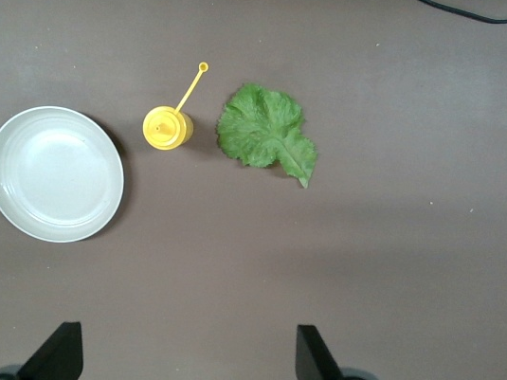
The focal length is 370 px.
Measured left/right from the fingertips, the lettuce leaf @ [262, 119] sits 8cm right.
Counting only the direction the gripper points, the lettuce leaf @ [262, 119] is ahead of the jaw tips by 38cm.
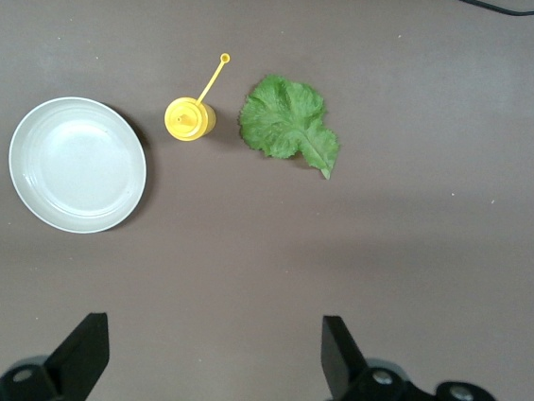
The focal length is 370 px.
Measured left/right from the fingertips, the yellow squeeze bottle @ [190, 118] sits 4cm left.
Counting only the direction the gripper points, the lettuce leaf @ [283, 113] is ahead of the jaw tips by 38cm.
